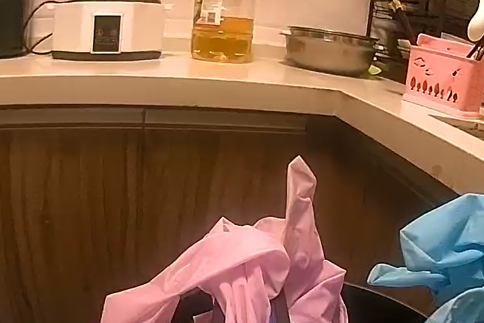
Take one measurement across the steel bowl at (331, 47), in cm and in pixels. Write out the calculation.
Real span ≈ 24.0 cm
Edge pixels: (285, 45), (373, 58)
Span in pixels = √((373 − 285)² + (58 − 45)²) = 89 px
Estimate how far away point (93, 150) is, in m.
0.689
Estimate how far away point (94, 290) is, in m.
0.797
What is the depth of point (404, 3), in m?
1.112
